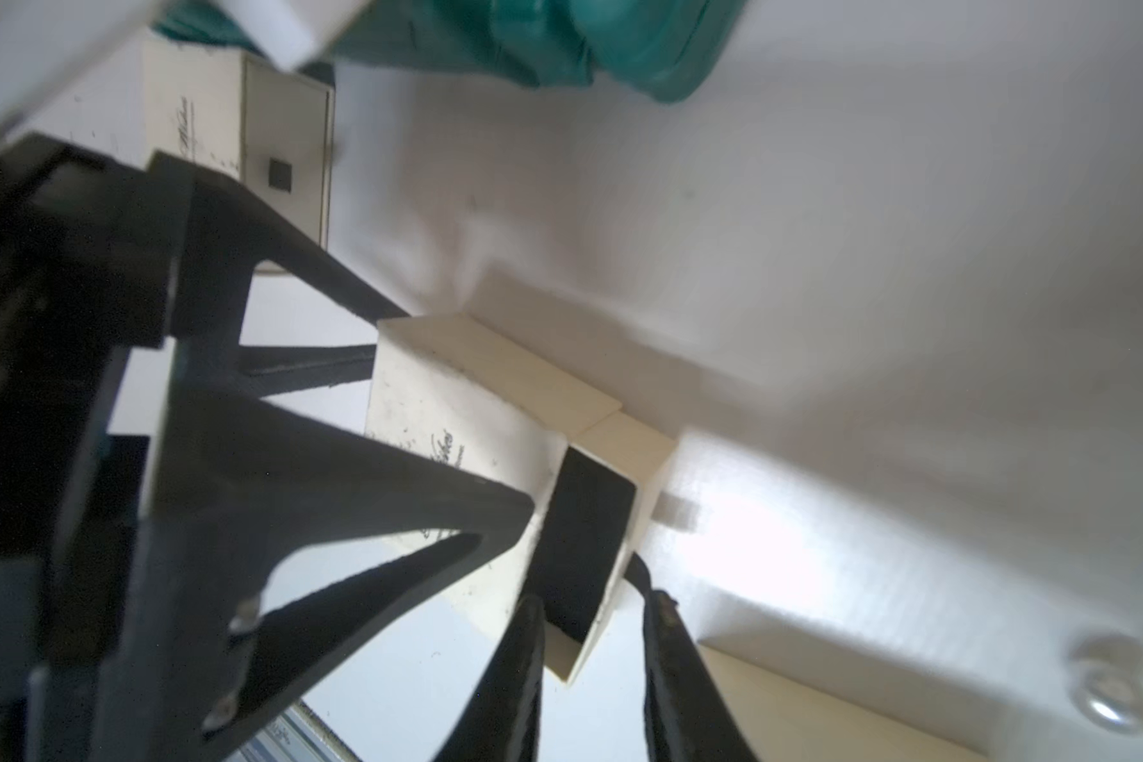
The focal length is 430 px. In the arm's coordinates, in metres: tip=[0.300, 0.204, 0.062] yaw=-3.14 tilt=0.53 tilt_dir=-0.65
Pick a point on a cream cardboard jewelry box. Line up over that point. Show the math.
Cream cardboard jewelry box: at (471, 402)
Where the gripper would land: (624, 560)
Error right in the image ~ -0.043 m
Error up in the image ~ 0.040 m
Image right, in the arm's axes = (cos(yaw), sin(yaw)) = (cos(-3.14), sin(-3.14)) = (-1.000, -0.002)
Image up, in the arm's axes = (-sin(yaw), cos(yaw)) = (0.002, -1.000)
Move = error right * image right + error up * image up = -0.043 * (-1.000, -0.002) + 0.040 * (0.002, -1.000) = (0.043, -0.040) m
Target = tip + move = (0.300, 0.204) + (0.043, -0.040) = (0.343, 0.164) m
Distance to move = sqrt(0.043**2 + (-0.040)**2) = 0.059 m
Lined up to begin with (within 0.02 m)? 0.059 >= 0.02, so no
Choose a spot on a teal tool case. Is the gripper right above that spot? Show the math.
Teal tool case: at (540, 43)
Where the gripper would land: (624, 560)
Error right in the image ~ -0.020 m
Error up in the image ~ 0.122 m
Image right, in the arm's axes = (cos(yaw), sin(yaw)) = (cos(-3.14), sin(-3.14)) = (-1.000, -0.002)
Image up, in the arm's axes = (-sin(yaw), cos(yaw)) = (0.002, -1.000)
Move = error right * image right + error up * image up = -0.020 * (-1.000, -0.002) + 0.122 * (0.002, -1.000) = (0.020, -0.122) m
Target = tip + move = (0.300, 0.204) + (0.020, -0.122) = (0.320, 0.082) m
Distance to move = sqrt(0.020**2 + (-0.122)**2) = 0.124 m
Lined up (within 0.02 m)? 0.124 >= 0.02, so no
